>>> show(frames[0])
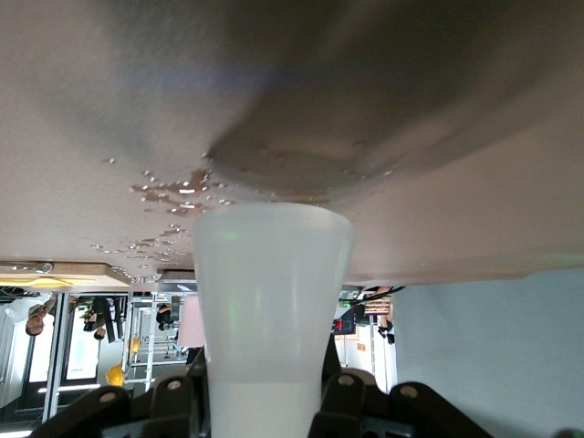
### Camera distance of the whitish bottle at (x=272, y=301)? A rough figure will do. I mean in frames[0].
It's roughly 11 centimetres from the lens.

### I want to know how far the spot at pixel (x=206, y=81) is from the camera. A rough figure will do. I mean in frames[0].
It's roughly 9 centimetres from the lens.

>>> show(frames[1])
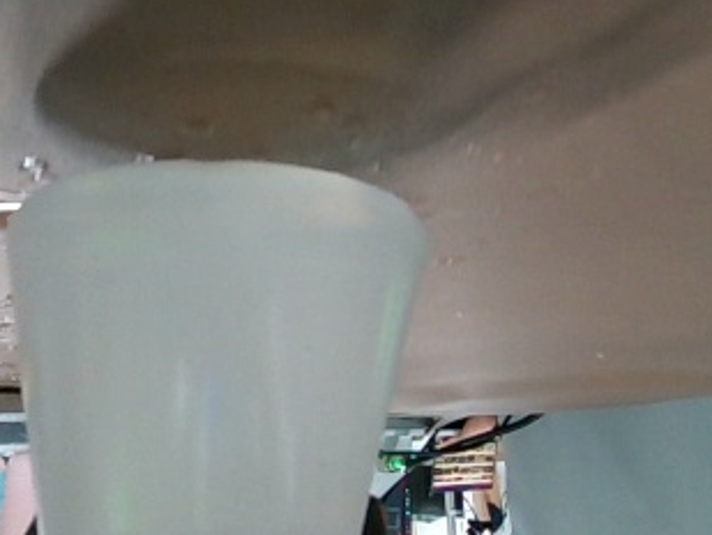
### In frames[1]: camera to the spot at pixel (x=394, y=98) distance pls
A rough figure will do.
Depth: 14 centimetres.

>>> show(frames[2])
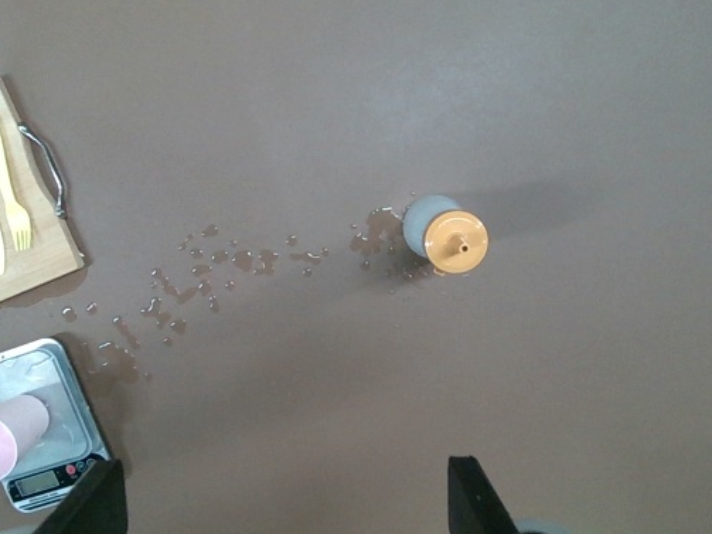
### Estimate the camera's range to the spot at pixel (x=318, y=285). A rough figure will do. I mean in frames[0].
Maybe 12 centimetres.

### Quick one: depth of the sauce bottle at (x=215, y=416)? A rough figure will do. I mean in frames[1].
Close to 12 centimetres.

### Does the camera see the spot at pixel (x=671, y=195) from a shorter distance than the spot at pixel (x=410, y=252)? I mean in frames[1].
No

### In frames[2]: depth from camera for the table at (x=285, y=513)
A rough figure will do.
Looks like 69 centimetres.

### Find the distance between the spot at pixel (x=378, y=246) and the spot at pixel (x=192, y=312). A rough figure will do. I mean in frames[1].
I get 3 centimetres.

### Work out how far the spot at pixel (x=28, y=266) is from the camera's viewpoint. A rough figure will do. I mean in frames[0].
Depth: 44 centimetres.

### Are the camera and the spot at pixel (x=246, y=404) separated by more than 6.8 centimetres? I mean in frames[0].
Yes

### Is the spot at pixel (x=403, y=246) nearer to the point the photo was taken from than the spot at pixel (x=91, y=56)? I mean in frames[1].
No

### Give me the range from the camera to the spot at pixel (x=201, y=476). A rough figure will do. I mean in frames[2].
Roughly 68 centimetres.

